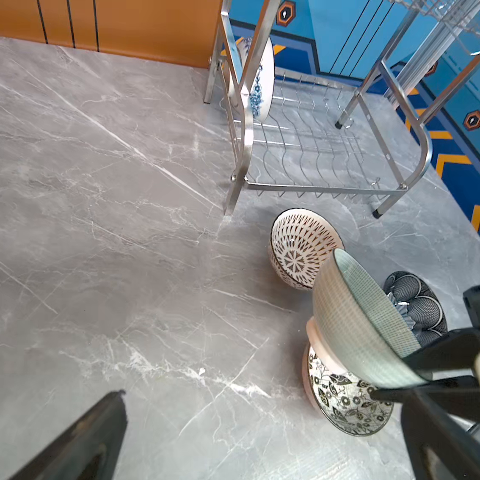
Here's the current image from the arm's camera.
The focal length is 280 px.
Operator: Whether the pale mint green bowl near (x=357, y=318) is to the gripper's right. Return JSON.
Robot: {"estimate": true}
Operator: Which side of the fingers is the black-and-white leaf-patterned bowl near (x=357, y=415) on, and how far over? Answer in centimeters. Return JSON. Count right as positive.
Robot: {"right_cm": 10.5}
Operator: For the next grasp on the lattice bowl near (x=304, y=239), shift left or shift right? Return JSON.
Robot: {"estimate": "right"}
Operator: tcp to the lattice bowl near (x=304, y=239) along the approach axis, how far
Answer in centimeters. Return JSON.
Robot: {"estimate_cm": 32.3}
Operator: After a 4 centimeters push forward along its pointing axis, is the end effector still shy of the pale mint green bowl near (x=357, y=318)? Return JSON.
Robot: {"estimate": true}
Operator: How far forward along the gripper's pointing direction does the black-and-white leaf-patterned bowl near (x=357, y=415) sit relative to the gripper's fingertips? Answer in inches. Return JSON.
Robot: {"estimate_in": 5.7}
